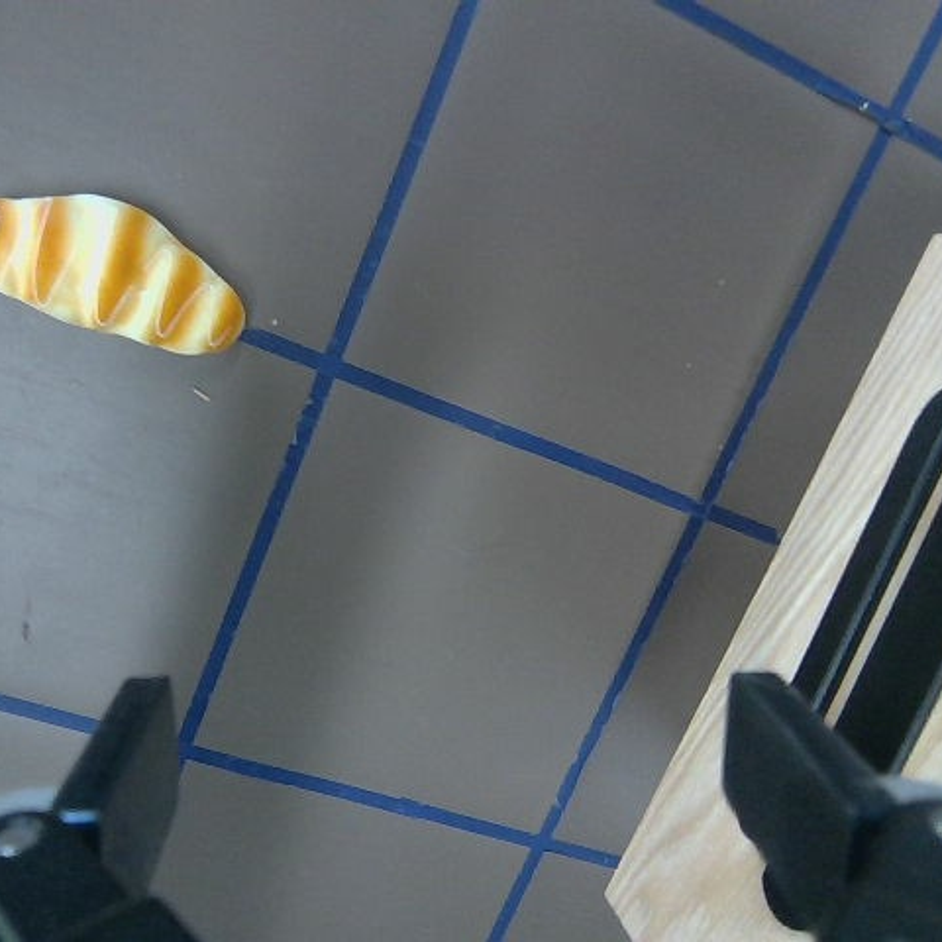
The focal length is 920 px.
What's the fingertip-to-target distance if the target is the handle at column 917, row 570 in centimetres? No need to be exact. Return JSON.
Answer: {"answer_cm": 21}
